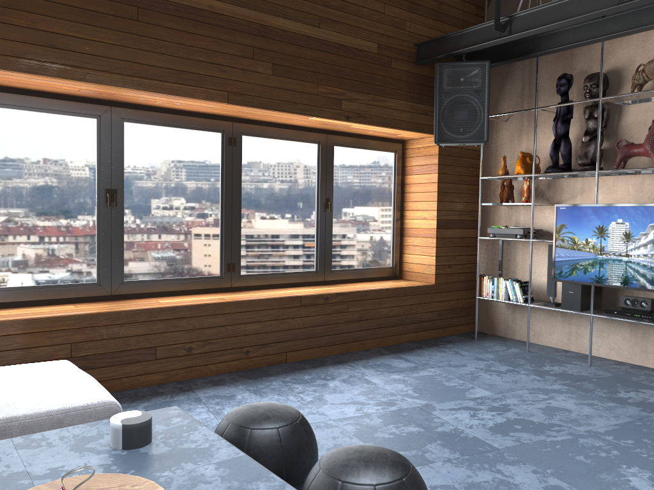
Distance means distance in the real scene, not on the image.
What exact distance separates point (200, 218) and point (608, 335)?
3.54m

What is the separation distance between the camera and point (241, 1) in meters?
4.08

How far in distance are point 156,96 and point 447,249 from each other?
3.10 metres

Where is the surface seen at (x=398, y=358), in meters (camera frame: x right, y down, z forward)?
(0.60, 0.95, 4.70)

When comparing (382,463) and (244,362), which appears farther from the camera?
(244,362)

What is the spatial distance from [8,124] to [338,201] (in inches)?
108

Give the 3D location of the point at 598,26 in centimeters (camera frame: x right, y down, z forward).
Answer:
(210, -169, 439)

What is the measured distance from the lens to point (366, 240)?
5548 mm

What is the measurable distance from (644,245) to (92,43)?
3.99 metres

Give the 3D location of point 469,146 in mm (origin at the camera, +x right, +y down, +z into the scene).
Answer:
(1435, -980, 5694)

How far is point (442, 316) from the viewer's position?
18.3 ft

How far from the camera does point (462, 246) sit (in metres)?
5.71

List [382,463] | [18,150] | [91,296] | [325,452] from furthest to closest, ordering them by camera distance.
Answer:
1. [91,296]
2. [18,150]
3. [325,452]
4. [382,463]

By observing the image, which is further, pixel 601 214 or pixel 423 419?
pixel 601 214

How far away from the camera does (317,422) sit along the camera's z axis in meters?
3.19

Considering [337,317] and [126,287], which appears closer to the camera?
[126,287]

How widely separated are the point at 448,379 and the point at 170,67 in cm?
291

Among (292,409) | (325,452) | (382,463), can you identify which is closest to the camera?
(382,463)

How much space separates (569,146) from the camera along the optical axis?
4.85 metres

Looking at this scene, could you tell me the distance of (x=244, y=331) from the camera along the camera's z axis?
4.23 m

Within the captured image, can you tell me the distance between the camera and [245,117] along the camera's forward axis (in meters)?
4.57

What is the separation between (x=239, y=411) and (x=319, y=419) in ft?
4.23

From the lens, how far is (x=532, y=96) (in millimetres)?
5339
